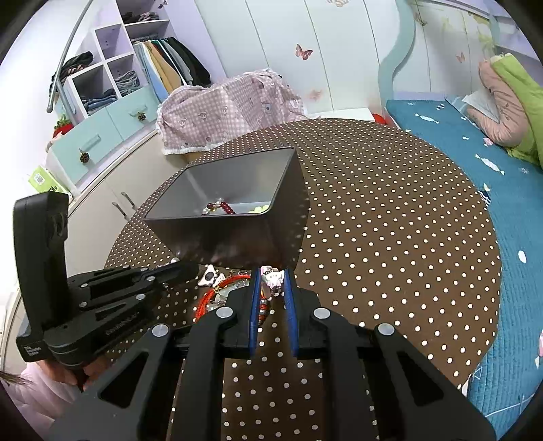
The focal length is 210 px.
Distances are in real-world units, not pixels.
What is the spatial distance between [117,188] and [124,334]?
0.966 meters

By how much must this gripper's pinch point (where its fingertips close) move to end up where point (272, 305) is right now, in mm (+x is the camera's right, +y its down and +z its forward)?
(0, 29, 26)

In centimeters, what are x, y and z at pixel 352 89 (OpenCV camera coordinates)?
(58.2, -94.2, 120.7)

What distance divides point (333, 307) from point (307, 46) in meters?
1.574

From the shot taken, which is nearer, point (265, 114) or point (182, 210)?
point (182, 210)

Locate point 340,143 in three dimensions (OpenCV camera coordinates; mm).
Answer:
(112, -125, 307)

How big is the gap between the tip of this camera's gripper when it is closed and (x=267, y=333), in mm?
47

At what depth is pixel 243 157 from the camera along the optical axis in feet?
0.692

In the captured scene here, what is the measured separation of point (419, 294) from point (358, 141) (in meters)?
0.255

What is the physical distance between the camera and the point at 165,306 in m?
0.183

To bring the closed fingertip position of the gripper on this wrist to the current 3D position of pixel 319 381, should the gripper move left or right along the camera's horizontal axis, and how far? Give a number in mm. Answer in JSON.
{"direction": "right", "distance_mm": 30}

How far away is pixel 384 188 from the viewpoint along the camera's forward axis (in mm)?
206

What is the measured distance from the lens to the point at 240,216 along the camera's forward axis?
0.137 meters

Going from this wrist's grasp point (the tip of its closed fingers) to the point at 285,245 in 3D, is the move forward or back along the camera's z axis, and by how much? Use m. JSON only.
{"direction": "forward", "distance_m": 0.025}

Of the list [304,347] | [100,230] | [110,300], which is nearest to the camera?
[304,347]

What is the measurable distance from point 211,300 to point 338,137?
0.312 m

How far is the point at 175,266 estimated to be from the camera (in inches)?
6.54

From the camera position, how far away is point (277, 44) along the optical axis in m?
1.087

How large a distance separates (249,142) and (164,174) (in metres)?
0.829

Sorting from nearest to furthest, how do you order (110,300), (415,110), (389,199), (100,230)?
(110,300) → (389,199) → (100,230) → (415,110)

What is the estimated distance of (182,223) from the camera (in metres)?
0.163

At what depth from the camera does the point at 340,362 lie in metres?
0.052

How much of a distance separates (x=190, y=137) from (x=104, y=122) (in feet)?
1.669

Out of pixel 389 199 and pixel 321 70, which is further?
pixel 321 70

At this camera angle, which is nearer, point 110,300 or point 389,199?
point 110,300

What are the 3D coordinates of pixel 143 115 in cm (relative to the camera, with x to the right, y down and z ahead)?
(-74.0, -61.3, 94.0)

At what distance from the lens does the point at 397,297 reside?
12.4 centimetres
